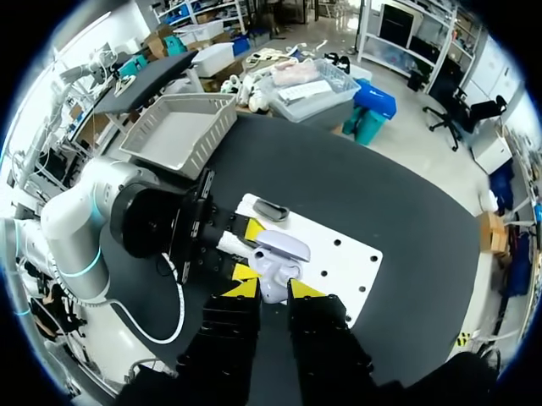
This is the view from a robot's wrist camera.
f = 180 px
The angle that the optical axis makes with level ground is 68°.
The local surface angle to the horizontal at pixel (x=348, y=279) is 0°.
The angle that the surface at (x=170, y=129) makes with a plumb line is 89°.
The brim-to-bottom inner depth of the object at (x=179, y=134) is 0.079 meters.
